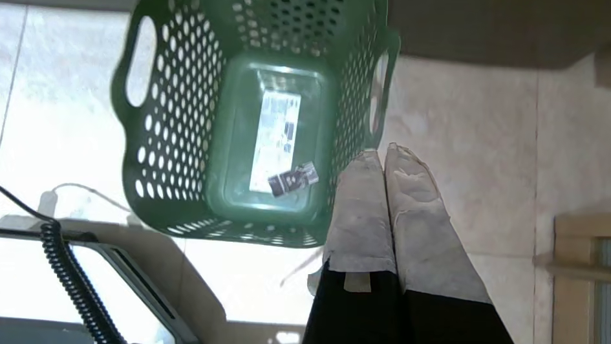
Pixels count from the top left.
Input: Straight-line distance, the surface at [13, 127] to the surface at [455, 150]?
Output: 80.1cm
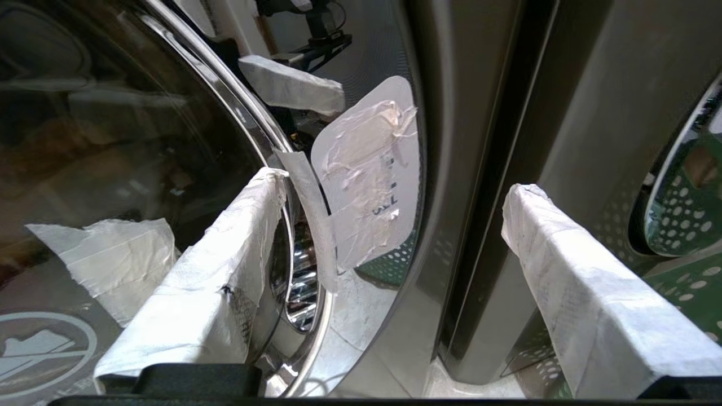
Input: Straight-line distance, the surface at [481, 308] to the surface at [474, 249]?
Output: 11.5cm
